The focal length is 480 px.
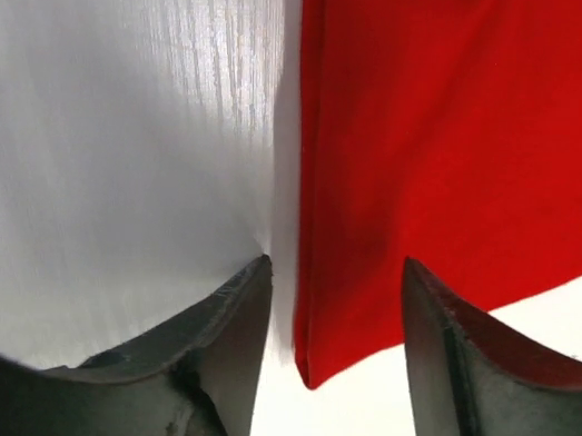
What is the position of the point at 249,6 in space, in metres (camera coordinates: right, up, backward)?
(-0.010, 0.052, -0.117)

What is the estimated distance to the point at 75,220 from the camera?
0.399 feet

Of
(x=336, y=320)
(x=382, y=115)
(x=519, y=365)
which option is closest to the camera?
(x=519, y=365)

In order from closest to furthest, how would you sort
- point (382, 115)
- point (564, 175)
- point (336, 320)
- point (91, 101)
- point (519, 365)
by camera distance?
point (519, 365), point (91, 101), point (382, 115), point (336, 320), point (564, 175)

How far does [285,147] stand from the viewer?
0.453ft

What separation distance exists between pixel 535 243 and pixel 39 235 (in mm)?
187

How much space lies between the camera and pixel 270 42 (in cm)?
12.4

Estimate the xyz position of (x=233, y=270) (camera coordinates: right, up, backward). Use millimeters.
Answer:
(-17, -16, -148)

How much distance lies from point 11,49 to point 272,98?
0.06 m

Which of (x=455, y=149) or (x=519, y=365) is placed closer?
(x=519, y=365)

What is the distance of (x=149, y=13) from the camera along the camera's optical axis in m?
0.11

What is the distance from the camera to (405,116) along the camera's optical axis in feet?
0.46

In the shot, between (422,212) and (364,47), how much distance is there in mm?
63

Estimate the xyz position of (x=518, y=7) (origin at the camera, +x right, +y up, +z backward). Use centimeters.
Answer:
(7.2, 6.7, -14.5)

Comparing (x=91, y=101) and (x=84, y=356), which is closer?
(x=91, y=101)

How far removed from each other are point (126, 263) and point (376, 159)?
3.01 inches

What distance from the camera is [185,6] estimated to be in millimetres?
112

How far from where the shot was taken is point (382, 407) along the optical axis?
8.47 inches

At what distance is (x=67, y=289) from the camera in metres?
0.13

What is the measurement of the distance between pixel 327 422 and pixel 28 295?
0.13m

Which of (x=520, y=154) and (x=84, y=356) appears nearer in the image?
(x=84, y=356)

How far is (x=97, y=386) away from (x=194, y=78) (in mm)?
90

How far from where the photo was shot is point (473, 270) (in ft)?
0.63
